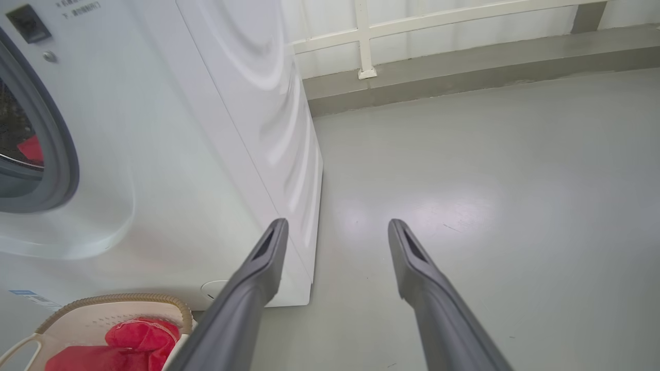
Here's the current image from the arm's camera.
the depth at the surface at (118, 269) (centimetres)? 36.5 centimetres
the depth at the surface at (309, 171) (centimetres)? 56.0 centimetres
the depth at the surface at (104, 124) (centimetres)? 22.0 centimetres
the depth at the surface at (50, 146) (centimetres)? 23.8 centimetres
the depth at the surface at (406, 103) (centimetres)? 92.9 centimetres
